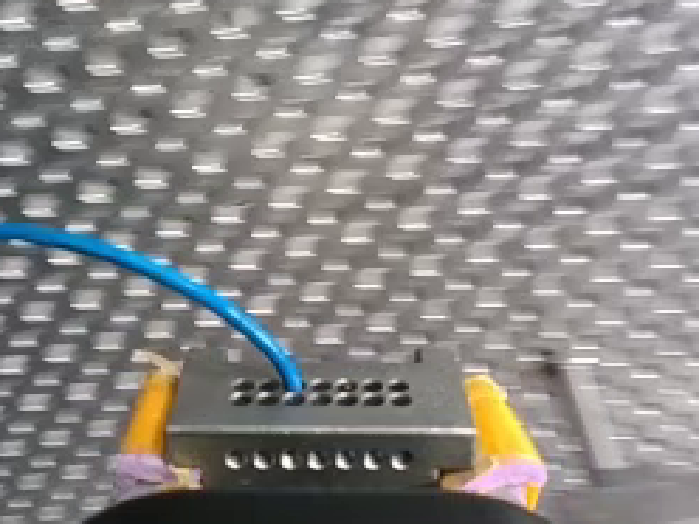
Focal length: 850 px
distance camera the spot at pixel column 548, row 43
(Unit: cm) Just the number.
25.7

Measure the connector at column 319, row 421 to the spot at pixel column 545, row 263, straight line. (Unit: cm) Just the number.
19.3

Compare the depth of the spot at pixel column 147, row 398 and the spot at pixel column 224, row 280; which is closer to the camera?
spot at pixel column 147, row 398

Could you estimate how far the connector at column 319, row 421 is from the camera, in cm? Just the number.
12.2

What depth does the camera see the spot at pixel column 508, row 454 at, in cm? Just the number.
12.8

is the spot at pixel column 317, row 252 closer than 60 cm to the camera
yes

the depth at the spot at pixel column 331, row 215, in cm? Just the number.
28.7

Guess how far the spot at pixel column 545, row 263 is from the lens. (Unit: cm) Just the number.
30.0

